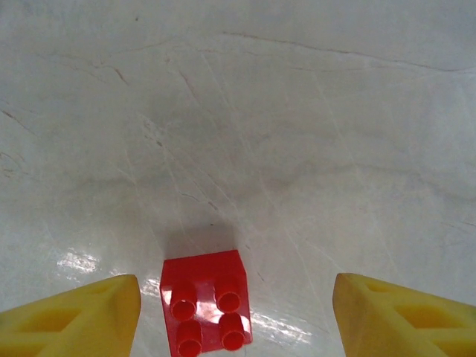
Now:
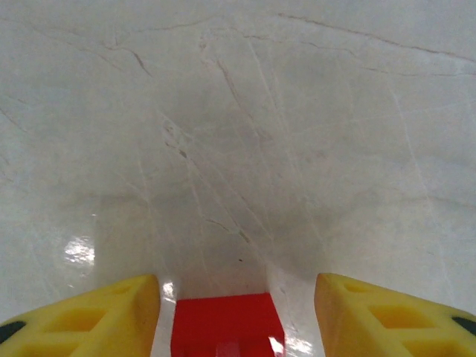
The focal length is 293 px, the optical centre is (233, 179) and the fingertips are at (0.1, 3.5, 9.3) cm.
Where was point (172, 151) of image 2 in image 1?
[150, 142]
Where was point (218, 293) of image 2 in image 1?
[196, 252]
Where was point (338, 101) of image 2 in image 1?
[275, 95]
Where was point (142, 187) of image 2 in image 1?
[129, 171]
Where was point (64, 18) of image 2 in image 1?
[60, 46]
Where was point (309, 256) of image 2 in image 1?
[265, 217]
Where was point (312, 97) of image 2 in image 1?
[254, 93]
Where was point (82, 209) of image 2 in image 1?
[84, 192]
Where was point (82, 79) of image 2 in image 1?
[76, 91]
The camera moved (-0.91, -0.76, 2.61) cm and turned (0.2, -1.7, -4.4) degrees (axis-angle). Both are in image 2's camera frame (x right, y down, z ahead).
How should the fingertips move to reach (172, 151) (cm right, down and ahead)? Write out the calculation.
Same point in image 1: (150, 142)
Lens distortion: small
With the camera's turn undone = (150, 142) rotated by (-0.2, 1.7, 4.4) degrees = (162, 137)
Disparity in y = 137 - 151 = -14 px
Pixels from centre = 137 - 179 = -42 px
Depth = (focal length · move down - pixels from centre · move ahead) / disparity = (293 · (-0.76) - (-42) · 2.61) / (-14) = (-222.68 - (-109.62)) / (-14) = -113.06 / (-14) = 8.1 cm
Right of the camera = (x - centre x) · depth / focal length = (172 - 233) · 8.1 / 293 = -1.7 cm
Down from the camera = (y - centre y) · depth / focal length = (151 - 179) · 8.1 / 293 = -0.8 cm
Offset = (right, down, depth) - fingertips = (-1.7, -0.8, 8.1) - (0.1, 3.5, 9.3) = (-1.8, -4.3, -1.2) cm
Between the fingers? no
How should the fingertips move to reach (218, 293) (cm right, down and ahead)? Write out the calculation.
Same point in image 1: (196, 252)
Lens distortion: small
With the camera's turn undone = (196, 252) rotated by (-0.2, 1.7, 4.4) degrees = (199, 250)
Disparity in y = 250 - 293 = -43 px
Pixels from centre = 250 - 179 = 71 px
Depth = (focal length · move down - pixels from centre · move ahead) / disparity = (293 · (-0.76) - 71 · 2.61) / (-43) = (-222.68 - 185.31) / (-43) = -407.99 / (-43) = 9.5 cm
Right of the camera = (x - centre x) · depth / focal length = (218 - 233) · 9.5 / 293 = -0.5 cm
Down from the camera = (y - centre y) · depth / focal length = (293 - 179) · 9.5 / 293 = 3.7 cm
Offset = (right, down, depth) - fingertips = (-0.5, 3.7, 9.5) - (0.1, 3.5, 9.3) = (-0.6, 0.2, 0.2) cm
Between the fingers? yes
